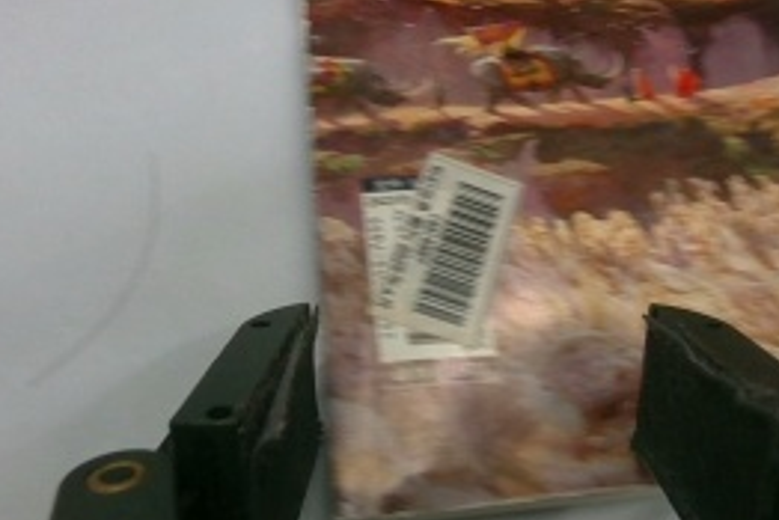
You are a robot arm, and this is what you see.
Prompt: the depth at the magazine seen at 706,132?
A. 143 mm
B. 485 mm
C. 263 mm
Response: A

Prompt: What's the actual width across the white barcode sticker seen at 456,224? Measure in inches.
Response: 0.7 in

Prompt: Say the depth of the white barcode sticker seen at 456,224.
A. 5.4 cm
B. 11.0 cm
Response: B

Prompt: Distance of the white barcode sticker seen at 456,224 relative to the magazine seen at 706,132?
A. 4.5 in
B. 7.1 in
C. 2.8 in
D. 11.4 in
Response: C

